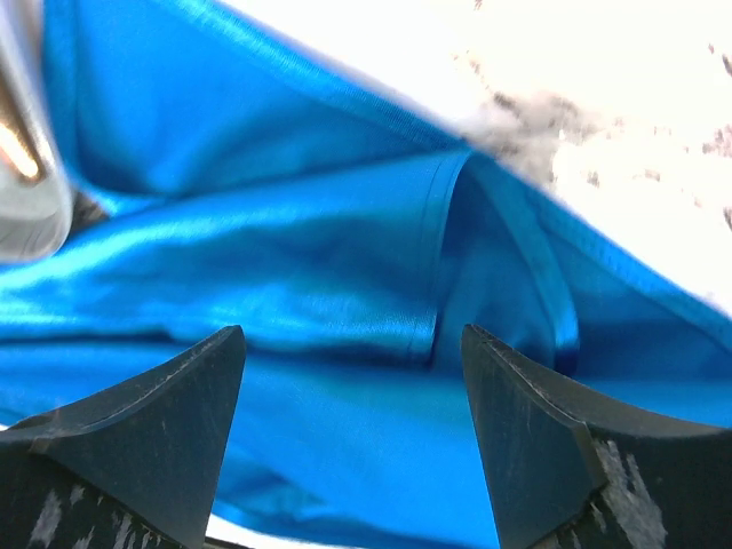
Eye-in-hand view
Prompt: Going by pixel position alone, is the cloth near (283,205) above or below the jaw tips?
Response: The cloth near (283,205) appears above the jaw tips in the picture.

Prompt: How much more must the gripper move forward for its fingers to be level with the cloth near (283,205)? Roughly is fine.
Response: Approx. 3 centimeters.

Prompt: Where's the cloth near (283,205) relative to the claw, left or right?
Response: My answer: left.

